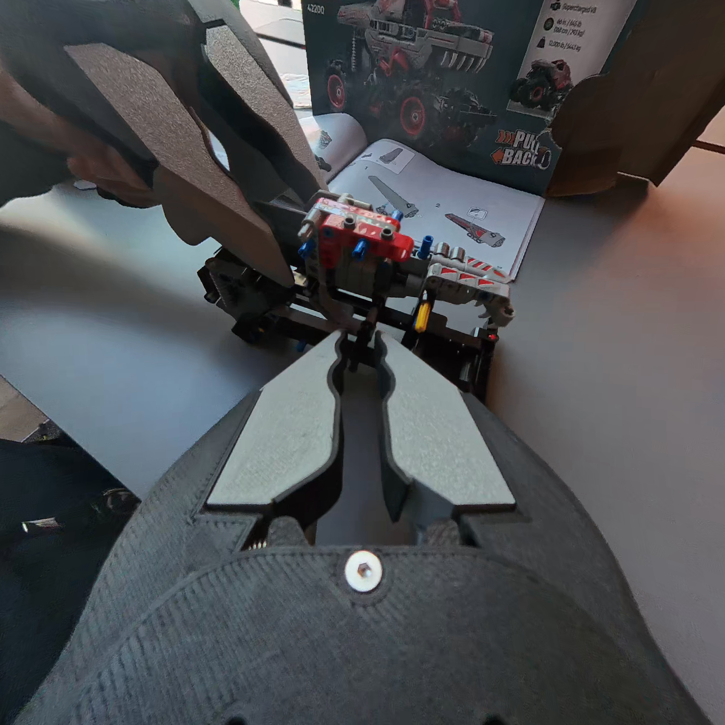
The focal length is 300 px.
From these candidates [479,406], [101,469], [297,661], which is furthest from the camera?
[101,469]

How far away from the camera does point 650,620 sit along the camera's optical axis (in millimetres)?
133

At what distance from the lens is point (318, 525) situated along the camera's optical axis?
151 millimetres

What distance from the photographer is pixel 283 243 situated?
156mm

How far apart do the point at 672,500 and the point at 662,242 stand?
0.226m

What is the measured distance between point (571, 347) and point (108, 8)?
278 millimetres

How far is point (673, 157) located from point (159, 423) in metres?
0.477

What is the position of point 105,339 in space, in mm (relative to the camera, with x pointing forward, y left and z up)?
(206, 174, 16)

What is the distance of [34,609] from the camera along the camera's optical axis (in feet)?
0.481

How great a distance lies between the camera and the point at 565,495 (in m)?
0.066

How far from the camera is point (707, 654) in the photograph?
128 mm

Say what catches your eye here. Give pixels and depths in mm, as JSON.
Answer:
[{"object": "grey worktop", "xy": [612, 353], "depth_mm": 205}, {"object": "half-built lego model", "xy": [364, 267], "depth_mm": 133}]

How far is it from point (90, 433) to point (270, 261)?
14.7 centimetres

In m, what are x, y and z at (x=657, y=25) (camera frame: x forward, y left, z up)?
(0.214, -0.208, 0.238)

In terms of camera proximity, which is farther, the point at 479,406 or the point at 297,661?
the point at 479,406

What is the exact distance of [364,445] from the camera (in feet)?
0.563

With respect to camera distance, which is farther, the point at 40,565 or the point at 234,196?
the point at 40,565

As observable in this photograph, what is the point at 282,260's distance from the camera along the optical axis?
0.139 m
